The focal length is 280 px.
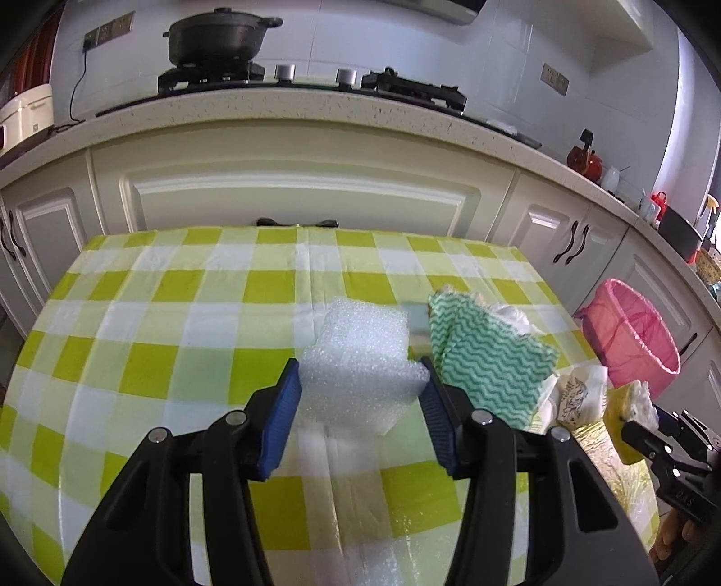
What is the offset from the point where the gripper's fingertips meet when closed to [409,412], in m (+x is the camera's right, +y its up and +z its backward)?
(0.043, -0.062, -0.088)

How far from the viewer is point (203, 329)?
0.242 m

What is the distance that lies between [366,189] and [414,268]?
148mm

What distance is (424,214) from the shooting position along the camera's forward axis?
1.492ft

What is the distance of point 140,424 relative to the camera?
0.514ft

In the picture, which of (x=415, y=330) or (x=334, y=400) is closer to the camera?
(x=334, y=400)

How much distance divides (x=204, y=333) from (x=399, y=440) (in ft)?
0.663

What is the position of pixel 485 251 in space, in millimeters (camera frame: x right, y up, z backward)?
(225, 81, -457)

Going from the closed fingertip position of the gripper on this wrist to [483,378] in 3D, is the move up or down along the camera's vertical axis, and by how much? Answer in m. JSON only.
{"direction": "down", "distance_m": 0.025}

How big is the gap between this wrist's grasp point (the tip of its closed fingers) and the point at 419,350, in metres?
0.154

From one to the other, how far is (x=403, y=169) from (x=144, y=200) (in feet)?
1.388

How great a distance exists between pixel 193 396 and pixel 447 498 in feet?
0.718

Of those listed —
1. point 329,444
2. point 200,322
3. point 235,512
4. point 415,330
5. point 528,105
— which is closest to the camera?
point 235,512

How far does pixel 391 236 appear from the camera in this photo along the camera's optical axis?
427 millimetres

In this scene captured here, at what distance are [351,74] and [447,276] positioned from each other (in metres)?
0.358

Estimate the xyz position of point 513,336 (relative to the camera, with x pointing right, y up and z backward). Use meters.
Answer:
(0.120, -0.030, -0.192)

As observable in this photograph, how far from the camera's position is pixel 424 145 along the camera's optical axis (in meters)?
0.362

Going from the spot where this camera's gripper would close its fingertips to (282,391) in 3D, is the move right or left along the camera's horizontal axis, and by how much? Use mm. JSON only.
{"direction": "left", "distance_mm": 27}

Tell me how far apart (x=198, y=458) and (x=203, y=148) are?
0.392m

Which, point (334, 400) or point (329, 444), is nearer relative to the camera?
point (334, 400)

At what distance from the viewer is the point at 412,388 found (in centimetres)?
11.5

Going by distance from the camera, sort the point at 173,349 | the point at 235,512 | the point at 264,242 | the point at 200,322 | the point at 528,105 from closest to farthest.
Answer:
the point at 235,512 → the point at 173,349 → the point at 200,322 → the point at 264,242 → the point at 528,105

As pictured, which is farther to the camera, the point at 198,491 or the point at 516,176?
the point at 516,176

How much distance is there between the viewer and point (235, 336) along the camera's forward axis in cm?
24.4

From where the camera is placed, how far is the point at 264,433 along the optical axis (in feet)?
0.233

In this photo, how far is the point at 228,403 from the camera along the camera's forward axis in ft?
0.639

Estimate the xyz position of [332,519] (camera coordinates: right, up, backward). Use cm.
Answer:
(-1.8, -15.2, -14.4)
